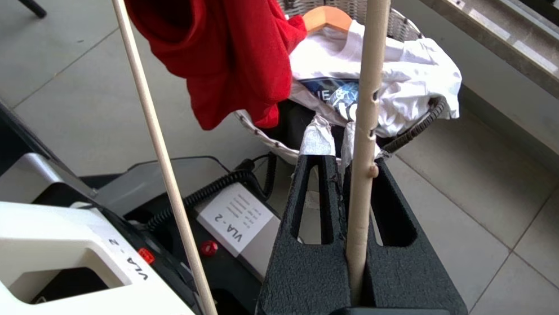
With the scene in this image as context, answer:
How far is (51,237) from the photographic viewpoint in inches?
12.88

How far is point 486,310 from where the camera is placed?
82.4cm

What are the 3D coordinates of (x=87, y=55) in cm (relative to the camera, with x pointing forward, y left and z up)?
(108.0, 54.9, 29.3)

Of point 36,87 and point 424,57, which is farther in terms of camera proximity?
point 36,87

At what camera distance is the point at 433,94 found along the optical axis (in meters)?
0.586

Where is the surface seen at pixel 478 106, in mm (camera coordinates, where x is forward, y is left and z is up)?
(927, -529, 135)

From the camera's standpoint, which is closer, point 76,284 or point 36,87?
point 76,284

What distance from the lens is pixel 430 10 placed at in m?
0.802

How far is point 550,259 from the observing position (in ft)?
2.781

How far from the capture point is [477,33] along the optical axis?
0.751 metres

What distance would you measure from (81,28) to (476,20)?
3.512 feet

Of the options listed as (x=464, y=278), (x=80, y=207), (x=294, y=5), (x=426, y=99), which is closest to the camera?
(x=80, y=207)

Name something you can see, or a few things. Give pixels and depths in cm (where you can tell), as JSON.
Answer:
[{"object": "basket", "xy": [418, 131], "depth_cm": 52.9}, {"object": "white printed T-shirt", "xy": [400, 74], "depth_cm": 61.9}, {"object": "wooden hanger", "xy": [327, 18]}]

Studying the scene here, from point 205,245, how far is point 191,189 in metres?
0.103

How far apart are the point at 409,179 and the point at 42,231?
80.7cm

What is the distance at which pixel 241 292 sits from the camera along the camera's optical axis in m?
0.634

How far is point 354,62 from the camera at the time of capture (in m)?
0.662

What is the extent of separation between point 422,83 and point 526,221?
552mm
